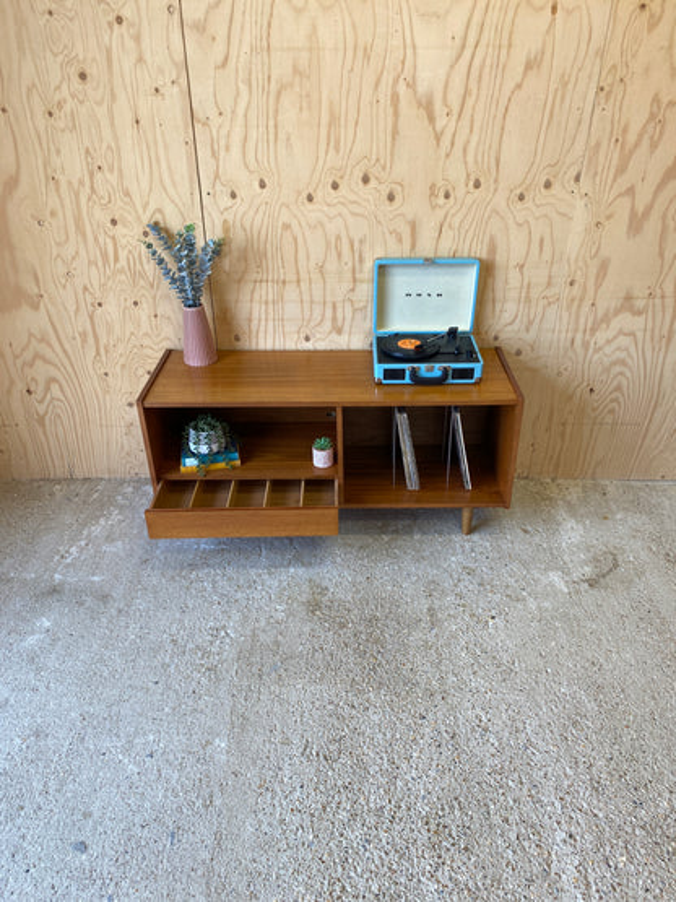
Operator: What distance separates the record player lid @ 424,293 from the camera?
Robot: Around 275 cm.
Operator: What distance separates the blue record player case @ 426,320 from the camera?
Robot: Around 280 cm.
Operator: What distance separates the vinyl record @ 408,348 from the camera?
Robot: Around 263 cm.
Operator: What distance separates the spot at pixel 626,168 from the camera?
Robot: Around 257 cm.
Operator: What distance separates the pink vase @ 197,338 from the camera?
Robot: Around 273 cm.
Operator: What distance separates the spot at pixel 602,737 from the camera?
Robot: Around 219 cm.
